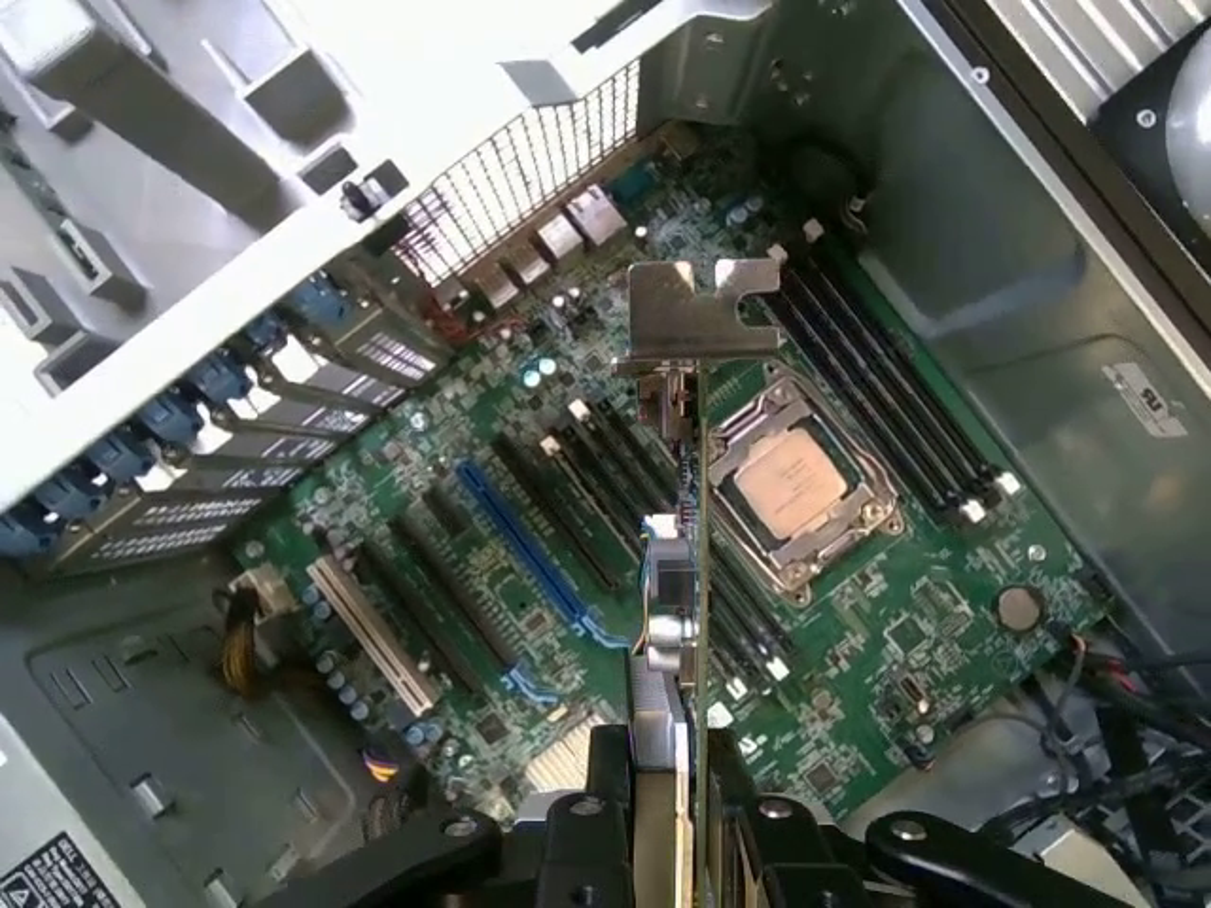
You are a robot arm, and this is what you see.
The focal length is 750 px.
Tell me if the CPU socket @ 805,492 would slide into a 50 millimetres opening without touching the sides. no
